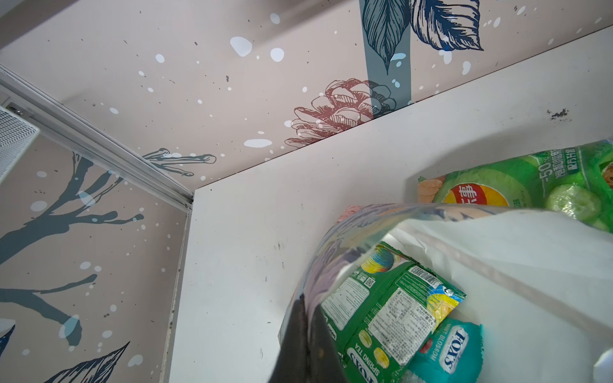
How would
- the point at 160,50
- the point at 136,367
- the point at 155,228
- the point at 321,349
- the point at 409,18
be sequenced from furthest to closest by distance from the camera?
the point at 155,228
the point at 136,367
the point at 409,18
the point at 160,50
the point at 321,349

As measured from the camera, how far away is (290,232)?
438 mm

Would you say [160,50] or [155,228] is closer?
[160,50]

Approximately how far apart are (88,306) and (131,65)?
1.278 ft

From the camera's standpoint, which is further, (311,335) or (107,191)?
(107,191)

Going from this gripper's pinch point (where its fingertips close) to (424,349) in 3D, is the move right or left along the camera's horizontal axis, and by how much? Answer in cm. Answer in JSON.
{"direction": "right", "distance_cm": 12.6}

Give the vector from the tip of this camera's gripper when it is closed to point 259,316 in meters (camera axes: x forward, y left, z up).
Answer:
(0.289, 0.081, -0.164)

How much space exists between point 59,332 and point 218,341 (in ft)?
0.767

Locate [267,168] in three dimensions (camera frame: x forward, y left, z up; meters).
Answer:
(0.542, 0.095, 0.043)

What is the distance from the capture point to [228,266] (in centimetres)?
45.0

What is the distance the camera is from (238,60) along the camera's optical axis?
0.380 m

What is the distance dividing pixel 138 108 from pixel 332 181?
40.3 centimetres

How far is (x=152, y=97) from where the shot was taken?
403 mm

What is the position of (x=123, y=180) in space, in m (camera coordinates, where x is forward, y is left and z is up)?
(0.484, 0.409, 0.012)

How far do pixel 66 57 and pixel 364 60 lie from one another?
49.1cm

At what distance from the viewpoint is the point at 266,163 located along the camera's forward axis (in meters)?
0.551

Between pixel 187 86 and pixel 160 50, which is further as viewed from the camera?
pixel 187 86

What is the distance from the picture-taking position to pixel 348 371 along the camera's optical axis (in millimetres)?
229

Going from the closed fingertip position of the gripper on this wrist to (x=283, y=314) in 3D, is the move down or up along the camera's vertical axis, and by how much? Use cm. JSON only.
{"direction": "down", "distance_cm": 15.4}

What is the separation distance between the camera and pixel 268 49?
375 mm

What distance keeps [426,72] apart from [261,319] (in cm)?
55.6

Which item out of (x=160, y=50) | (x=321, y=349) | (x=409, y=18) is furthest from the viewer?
(x=409, y=18)

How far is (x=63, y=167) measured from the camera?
389mm

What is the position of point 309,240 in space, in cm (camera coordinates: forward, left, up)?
(41.7, -0.8, -9.7)

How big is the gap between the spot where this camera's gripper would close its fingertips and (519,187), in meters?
0.286

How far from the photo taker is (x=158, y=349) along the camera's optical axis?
453mm

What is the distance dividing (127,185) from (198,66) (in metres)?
0.315
